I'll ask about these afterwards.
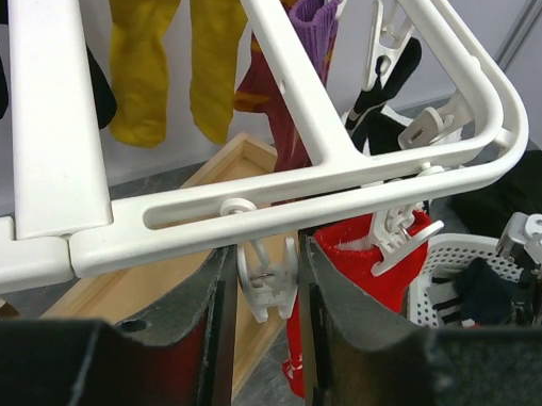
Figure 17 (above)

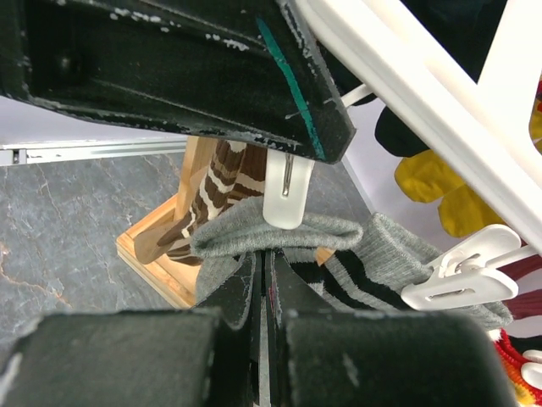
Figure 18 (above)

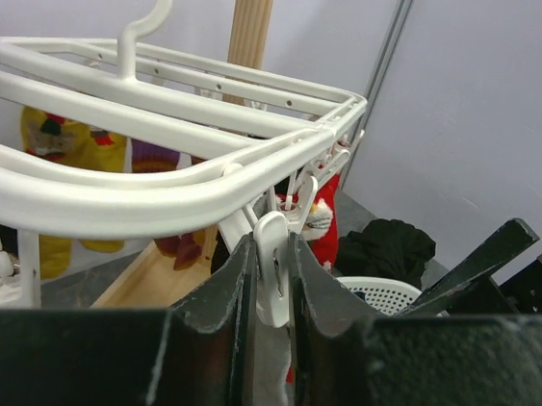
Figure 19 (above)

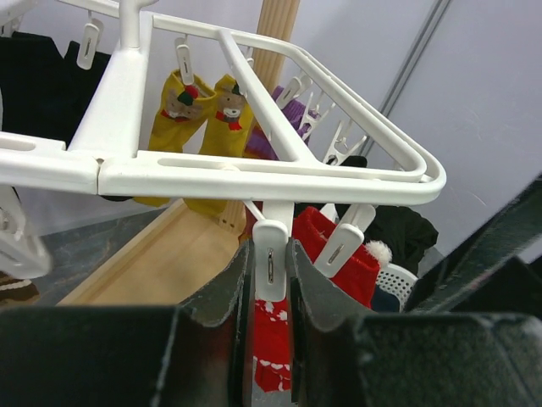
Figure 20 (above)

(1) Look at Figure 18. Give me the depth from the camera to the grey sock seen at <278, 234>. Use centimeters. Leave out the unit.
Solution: 13
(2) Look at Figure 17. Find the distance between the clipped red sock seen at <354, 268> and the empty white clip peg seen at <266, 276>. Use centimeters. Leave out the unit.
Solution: 7
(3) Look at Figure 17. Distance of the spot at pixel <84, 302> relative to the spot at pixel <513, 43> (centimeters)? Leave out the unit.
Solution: 91
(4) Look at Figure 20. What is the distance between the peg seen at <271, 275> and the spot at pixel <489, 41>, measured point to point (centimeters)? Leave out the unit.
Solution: 86
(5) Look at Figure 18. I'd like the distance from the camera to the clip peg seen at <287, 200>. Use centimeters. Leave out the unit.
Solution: 11
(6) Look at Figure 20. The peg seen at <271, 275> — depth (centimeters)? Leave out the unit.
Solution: 15
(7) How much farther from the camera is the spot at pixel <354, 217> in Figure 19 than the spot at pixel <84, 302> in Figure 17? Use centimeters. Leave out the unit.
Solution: 51
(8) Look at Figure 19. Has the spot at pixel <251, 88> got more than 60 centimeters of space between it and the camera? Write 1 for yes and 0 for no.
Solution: 0
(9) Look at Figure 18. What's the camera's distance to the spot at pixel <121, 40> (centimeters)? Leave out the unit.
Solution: 7
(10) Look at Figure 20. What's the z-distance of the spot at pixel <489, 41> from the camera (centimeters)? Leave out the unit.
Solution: 74
